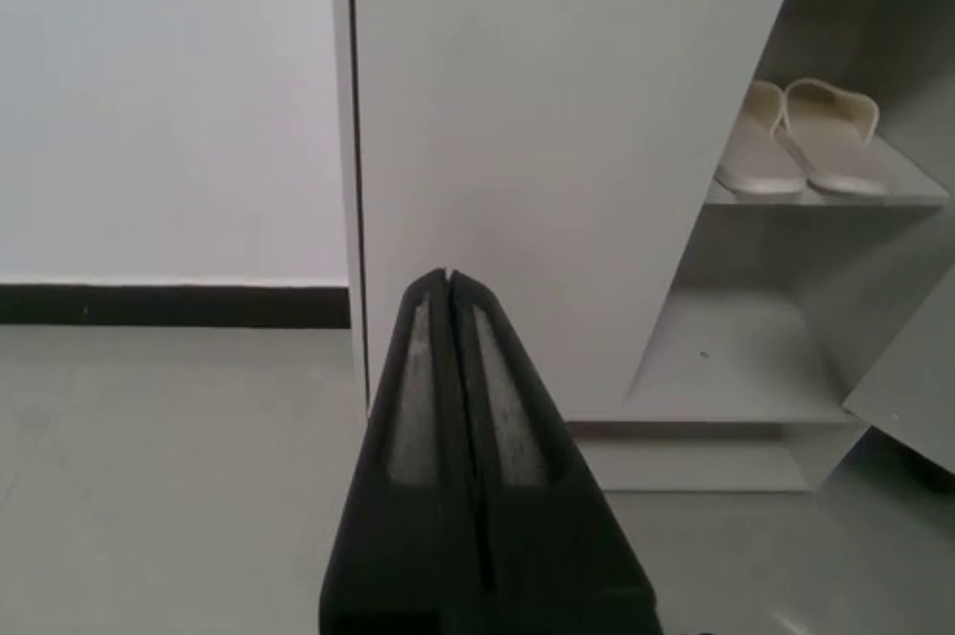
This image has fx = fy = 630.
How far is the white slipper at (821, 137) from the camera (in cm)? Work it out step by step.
Actual size ≈ 9.1 cm
Edges: (780, 137), (871, 137)
Size in pixels = 871 - 780 = 91 px
Depth = focal length · actual size / size in pixels = 630 · 9.1 / 91 = 63.0 cm
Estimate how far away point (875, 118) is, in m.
0.613
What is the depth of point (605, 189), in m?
0.488
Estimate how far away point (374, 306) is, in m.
0.559
